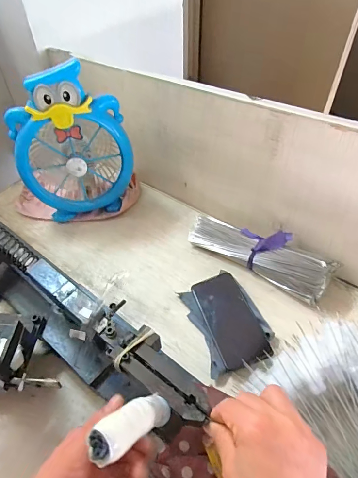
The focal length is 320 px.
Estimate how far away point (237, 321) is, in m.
0.522
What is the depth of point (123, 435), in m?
0.240
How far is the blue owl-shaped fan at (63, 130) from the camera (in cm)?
65.8
